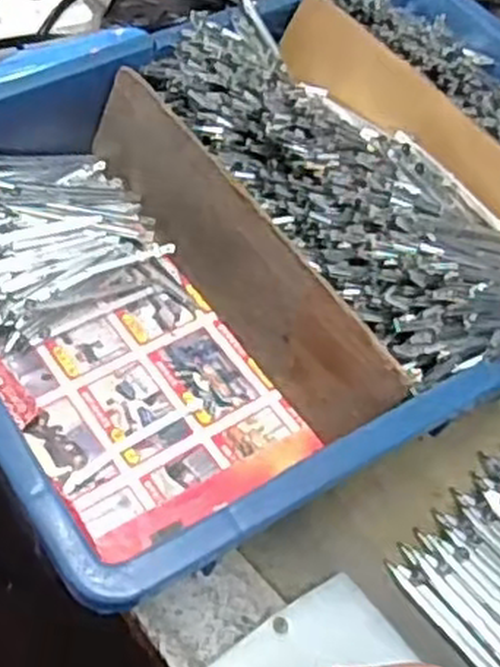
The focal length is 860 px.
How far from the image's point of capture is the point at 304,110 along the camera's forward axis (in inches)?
18.59

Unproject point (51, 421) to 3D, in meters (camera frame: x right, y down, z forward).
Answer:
(-0.103, 0.046, 0.438)

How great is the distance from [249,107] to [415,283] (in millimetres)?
144

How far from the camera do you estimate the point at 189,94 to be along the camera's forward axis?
0.507 metres

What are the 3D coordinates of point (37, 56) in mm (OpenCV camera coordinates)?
(-138, -181, 538)

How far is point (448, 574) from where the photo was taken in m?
0.434

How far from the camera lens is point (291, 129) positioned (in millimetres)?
475

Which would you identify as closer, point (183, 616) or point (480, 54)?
point (183, 616)

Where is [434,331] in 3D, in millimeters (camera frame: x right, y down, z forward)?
(88, -2, 439)

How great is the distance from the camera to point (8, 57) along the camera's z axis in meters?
0.539

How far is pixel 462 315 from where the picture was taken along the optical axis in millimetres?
444

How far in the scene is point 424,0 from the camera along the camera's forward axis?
612 mm

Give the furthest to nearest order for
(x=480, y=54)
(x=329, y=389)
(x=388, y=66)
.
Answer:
1. (x=480, y=54)
2. (x=388, y=66)
3. (x=329, y=389)

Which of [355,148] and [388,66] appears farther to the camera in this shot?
[388,66]

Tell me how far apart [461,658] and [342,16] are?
0.367m

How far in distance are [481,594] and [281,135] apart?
0.252 metres

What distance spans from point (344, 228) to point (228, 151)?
3.47 inches

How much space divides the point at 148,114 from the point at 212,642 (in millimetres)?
286

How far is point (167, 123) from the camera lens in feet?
1.583

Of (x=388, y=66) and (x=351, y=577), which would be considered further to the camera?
(x=388, y=66)

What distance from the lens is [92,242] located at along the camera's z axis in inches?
19.35

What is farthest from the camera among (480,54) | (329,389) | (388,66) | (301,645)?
(480,54)

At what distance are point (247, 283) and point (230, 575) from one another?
154 mm
